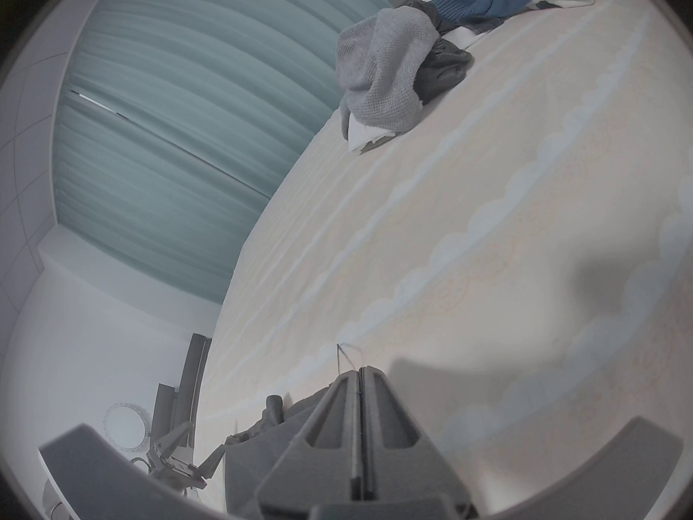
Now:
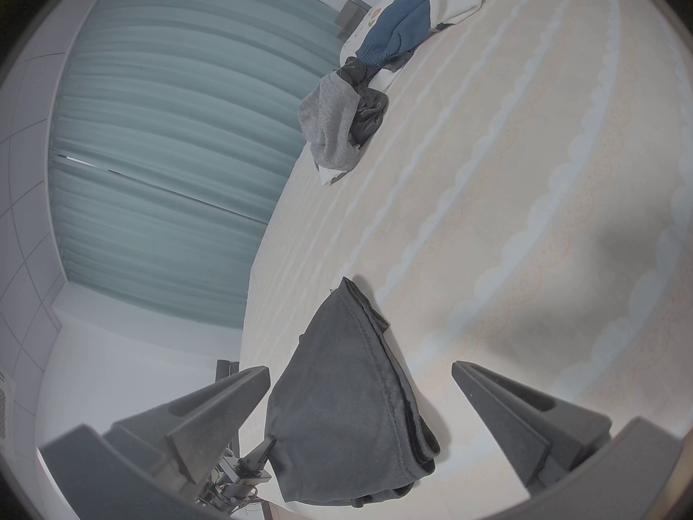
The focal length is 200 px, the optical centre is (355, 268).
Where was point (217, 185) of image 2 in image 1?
[223, 148]
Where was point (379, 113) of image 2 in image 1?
[462, 64]
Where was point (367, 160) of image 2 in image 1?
[442, 118]
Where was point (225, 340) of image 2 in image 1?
[206, 314]
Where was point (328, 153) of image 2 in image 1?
[376, 93]
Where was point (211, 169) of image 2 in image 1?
[221, 129]
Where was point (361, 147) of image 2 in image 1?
[426, 103]
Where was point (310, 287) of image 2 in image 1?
[301, 310]
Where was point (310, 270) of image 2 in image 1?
[306, 279]
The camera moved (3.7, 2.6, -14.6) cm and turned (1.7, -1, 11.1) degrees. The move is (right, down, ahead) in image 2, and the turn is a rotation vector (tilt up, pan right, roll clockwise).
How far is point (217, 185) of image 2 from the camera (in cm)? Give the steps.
Match in image 1: (223, 148)
Lens distortion: too large to triangulate
Depth by eye ≈ 128.5 cm
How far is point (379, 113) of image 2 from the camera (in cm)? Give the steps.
Match in image 1: (462, 64)
Lens distortion: too large to triangulate
Depth by eye ≈ 30.2 cm
